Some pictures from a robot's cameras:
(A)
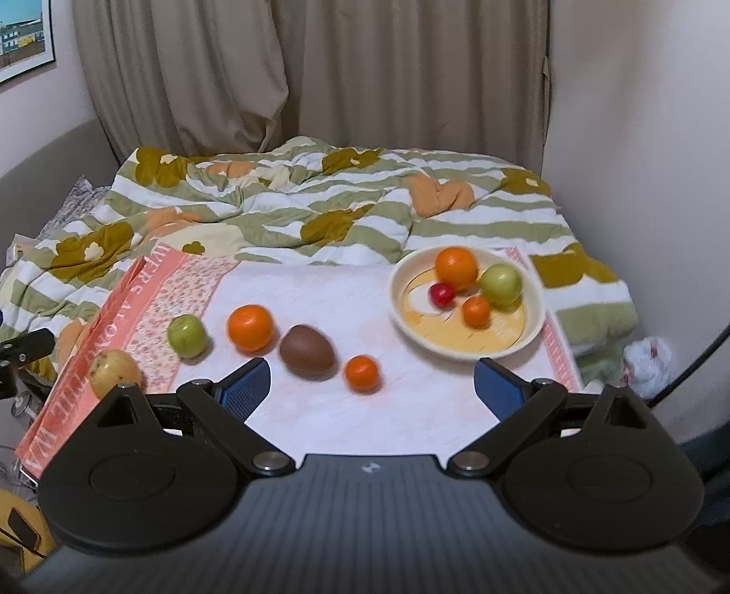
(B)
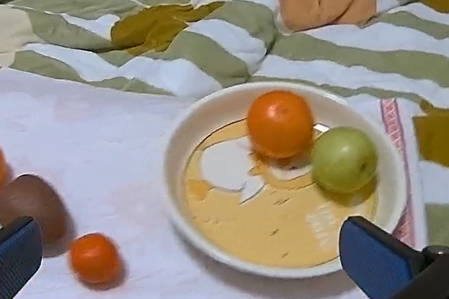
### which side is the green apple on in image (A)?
left

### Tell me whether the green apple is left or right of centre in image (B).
right

